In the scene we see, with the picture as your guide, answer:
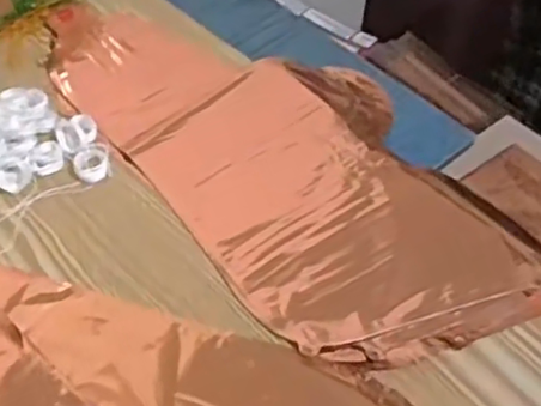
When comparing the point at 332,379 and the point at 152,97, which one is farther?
the point at 152,97

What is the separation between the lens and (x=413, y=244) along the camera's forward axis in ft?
1.726

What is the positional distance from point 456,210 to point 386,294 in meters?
0.096

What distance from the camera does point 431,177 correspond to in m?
0.570

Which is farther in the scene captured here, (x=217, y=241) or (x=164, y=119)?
(x=164, y=119)

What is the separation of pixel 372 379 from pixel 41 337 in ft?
0.673

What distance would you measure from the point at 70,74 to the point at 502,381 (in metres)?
0.402

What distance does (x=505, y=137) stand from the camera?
2.859 feet

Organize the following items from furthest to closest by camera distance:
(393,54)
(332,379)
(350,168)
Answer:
(393,54), (350,168), (332,379)

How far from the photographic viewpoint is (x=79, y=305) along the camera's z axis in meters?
0.479

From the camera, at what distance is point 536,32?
55.38 inches

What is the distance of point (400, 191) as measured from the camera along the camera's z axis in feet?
1.814

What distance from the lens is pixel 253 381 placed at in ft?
1.471

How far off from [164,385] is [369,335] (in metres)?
0.130

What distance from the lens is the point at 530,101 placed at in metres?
1.524

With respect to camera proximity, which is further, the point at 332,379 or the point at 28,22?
the point at 28,22

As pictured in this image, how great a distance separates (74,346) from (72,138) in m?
0.171

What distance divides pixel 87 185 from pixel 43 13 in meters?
0.208

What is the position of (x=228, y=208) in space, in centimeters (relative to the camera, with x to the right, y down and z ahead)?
(-3.0, 0.4, 53.5)

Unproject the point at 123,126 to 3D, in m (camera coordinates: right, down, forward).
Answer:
(-0.115, -0.060, 0.580)

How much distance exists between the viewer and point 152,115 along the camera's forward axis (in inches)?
23.07

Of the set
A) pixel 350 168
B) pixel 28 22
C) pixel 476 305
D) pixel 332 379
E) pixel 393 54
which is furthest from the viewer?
pixel 393 54

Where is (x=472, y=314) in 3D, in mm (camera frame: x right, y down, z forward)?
(127, 70, 493)
